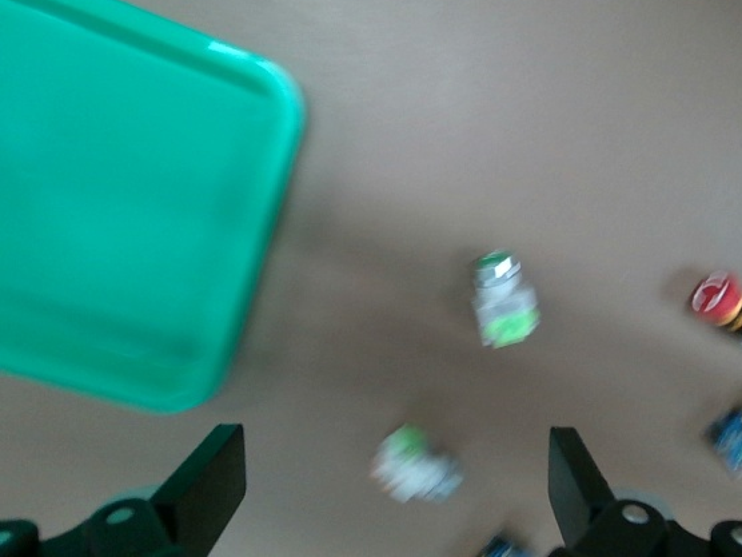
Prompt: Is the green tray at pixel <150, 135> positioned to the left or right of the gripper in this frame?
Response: Left.

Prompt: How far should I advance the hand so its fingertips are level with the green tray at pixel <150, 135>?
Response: 20.9 cm.

